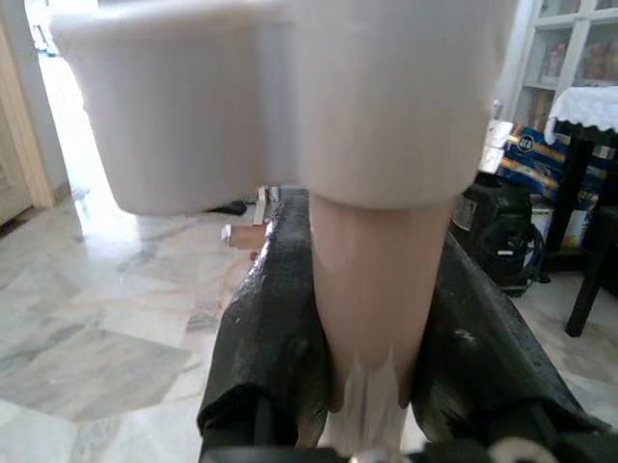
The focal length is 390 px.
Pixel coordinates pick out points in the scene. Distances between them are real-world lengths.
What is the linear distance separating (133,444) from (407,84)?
3.513 ft

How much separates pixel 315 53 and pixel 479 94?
0.03 meters

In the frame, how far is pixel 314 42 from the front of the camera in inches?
2.62

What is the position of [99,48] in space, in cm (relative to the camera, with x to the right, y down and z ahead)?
(-3.6, -3.1, 6.7)

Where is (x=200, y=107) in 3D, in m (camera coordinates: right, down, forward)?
(-0.021, -0.022, 0.073)

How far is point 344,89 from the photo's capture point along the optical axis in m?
0.07

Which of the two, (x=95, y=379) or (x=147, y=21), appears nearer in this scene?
(x=147, y=21)

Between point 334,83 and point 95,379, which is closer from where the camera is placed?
point 334,83

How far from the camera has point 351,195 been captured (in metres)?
0.08

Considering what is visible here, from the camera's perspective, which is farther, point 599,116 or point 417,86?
point 599,116

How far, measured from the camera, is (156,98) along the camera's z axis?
71 mm

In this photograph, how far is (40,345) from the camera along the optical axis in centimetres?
115.6

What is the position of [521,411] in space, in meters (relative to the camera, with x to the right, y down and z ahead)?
(0.046, 0.041, 0.084)

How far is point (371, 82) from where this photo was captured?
0.212 ft

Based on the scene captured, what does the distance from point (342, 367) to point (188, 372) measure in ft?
3.72

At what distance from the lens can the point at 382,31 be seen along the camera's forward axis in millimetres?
60

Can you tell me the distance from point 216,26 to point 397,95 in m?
0.03

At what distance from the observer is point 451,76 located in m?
0.07

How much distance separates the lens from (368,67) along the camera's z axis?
64 mm

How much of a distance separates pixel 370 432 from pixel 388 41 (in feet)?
0.22
